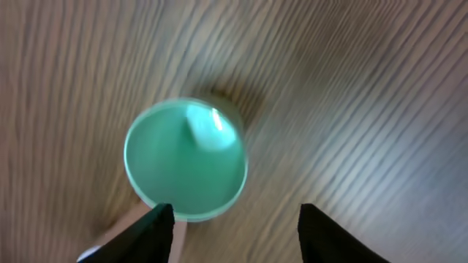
Prompt: how far ahead along the gripper direction is the teal cup
(Unit: millimetres) No need to be exact.
Response: 102 mm.

Prompt: The teal cup sideways from the fingers: how far? (Unit: millimetres) No need to be exact.
Response: Approximately 39 mm to the left.

